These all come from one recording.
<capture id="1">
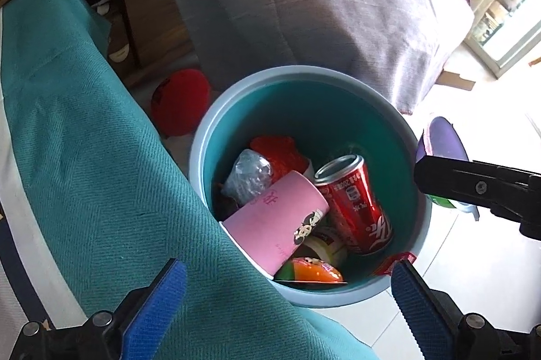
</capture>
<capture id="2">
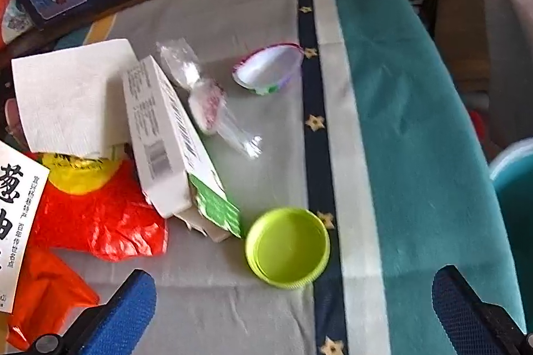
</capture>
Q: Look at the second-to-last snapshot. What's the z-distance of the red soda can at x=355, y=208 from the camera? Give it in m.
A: 0.255
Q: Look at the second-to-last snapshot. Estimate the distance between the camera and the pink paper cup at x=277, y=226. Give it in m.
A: 0.233
